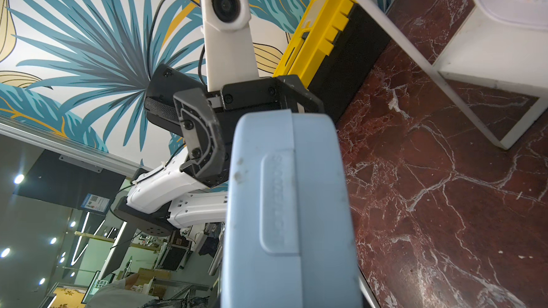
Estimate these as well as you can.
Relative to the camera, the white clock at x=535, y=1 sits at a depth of twelve centimetres.
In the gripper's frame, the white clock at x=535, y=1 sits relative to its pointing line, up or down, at eleven centimetres up.
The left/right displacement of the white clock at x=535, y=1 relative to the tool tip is fifteen centimetres right.
